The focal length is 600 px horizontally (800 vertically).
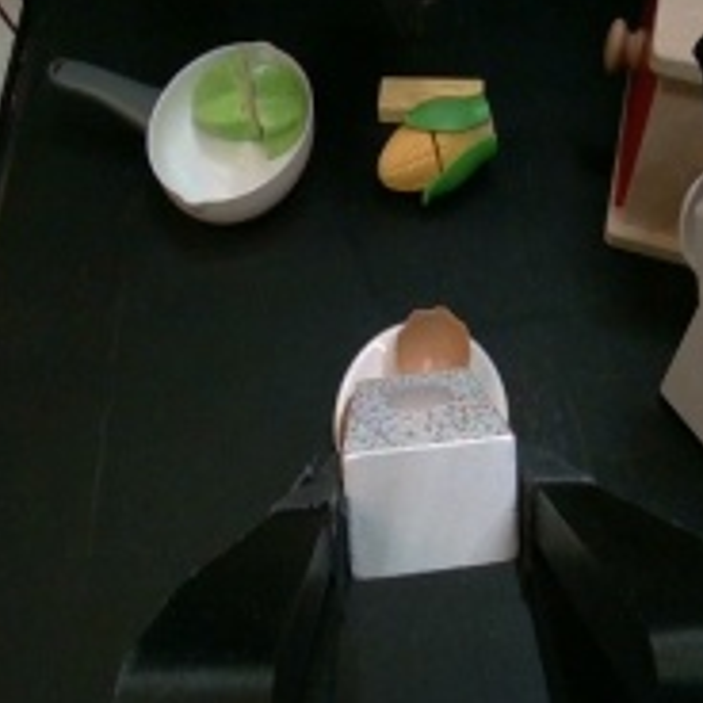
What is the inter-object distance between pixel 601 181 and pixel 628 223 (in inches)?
1.69

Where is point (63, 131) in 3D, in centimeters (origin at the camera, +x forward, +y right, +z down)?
(48.6, -22.1, -12.6)

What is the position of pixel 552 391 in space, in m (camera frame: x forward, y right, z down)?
(0.337, 0.115, 0.017)

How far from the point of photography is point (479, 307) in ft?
1.206

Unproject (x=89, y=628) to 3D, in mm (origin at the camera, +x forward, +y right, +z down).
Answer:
(318, -137, 109)

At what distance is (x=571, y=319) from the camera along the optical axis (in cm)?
35.6

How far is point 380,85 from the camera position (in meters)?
0.459

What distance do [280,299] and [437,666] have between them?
195 mm

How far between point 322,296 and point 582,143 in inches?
7.81

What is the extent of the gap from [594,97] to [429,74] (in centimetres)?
12.1

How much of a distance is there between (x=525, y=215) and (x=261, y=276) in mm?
175

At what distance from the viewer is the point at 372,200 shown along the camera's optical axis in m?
0.413

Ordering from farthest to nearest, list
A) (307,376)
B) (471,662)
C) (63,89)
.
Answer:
(63,89), (307,376), (471,662)

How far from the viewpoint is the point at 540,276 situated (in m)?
0.370

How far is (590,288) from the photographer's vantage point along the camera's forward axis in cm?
36.2

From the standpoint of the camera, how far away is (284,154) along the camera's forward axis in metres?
0.424

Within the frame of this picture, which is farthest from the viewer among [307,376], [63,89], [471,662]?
[63,89]

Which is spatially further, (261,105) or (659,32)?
(261,105)

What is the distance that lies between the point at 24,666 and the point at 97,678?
40mm

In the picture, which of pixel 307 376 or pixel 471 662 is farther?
pixel 307 376

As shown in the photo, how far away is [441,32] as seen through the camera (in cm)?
47.9

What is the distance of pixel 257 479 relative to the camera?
33.9 cm

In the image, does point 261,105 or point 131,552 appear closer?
point 131,552
